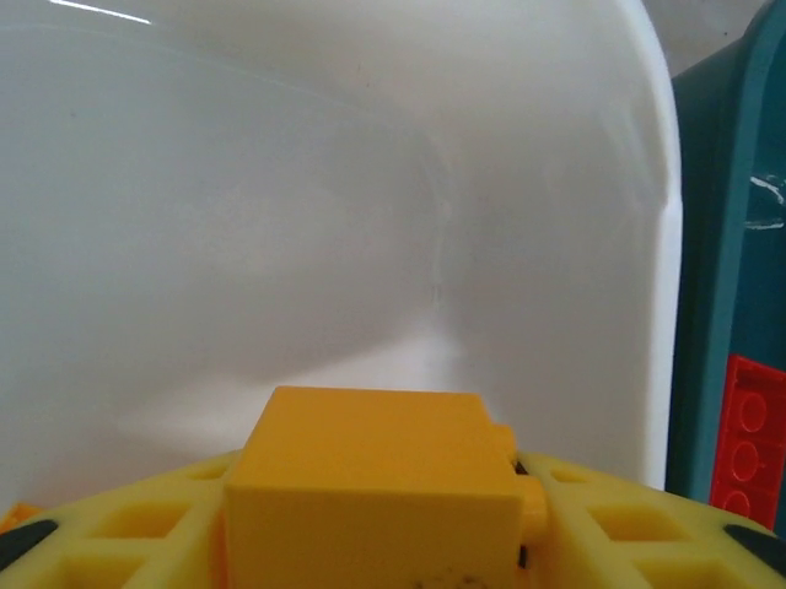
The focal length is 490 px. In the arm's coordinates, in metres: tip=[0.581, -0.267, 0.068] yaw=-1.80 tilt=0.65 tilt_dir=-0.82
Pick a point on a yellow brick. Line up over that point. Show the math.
Yellow brick: pixel (369, 490)
Spot straight below the gripper: (389, 474)
Offset right in the picture: about -0.016 m
Offset up in the picture: about 0.009 m, ignoring height (the point only appears below the landing spot because of the viewpoint)
Picture right, in the arm's axes = (cos(yaw), sin(yaw)) = (cos(-1.80), sin(-1.80)) = (-0.227, -0.974)
Picture up, in the arm's axes = (-sin(yaw), cos(yaw)) = (0.974, -0.227)
Move = offset right * picture right + offset up * picture up = -0.016 * (-0.227, -0.974) + 0.009 * (0.974, -0.227) = (0.012, 0.014) m
New position = tip + move = (0.581, -0.267) + (0.012, 0.014) = (0.593, -0.253) m
Length of the move = sqrt(0.012^2 + 0.014^2) = 0.018 m
Lined up before the move (within 0.02 m)? 0.018 < 0.02, so yes
